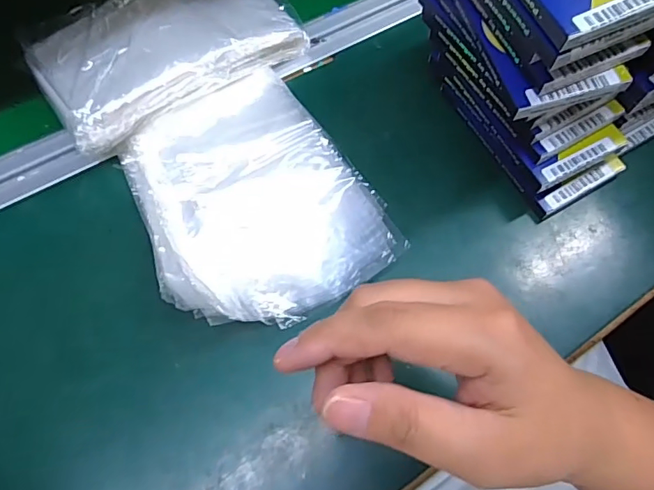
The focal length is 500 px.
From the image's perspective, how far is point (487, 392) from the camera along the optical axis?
17.7 centimetres

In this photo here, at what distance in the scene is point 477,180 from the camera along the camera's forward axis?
36.6 centimetres

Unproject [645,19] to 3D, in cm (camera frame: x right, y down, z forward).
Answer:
(17.3, -12.2, 24.3)

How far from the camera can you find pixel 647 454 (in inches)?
8.42

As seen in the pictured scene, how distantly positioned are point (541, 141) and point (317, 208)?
159 millimetres

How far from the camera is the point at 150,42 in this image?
36.6 centimetres

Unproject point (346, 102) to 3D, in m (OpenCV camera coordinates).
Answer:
(0.017, -0.117, 0.396)

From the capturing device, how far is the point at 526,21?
0.252 metres

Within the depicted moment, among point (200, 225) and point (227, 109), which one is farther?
point (227, 109)

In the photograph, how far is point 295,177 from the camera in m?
0.351

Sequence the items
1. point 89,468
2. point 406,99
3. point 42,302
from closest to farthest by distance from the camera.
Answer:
point 89,468 → point 42,302 → point 406,99

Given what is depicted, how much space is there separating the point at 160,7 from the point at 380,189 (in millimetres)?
222

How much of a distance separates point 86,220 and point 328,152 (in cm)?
17.6

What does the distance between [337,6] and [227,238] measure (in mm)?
242

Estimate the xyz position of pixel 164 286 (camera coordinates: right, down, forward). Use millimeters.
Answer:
(-97, 23, 322)

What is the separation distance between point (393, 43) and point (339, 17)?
5.8 cm

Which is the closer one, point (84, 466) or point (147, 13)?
point (84, 466)

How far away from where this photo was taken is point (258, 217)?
1.128 ft

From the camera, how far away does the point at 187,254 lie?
330 millimetres

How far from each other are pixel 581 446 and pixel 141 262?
0.283 metres

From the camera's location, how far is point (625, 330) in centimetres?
70.9

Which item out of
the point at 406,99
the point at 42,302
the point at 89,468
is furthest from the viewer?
the point at 406,99
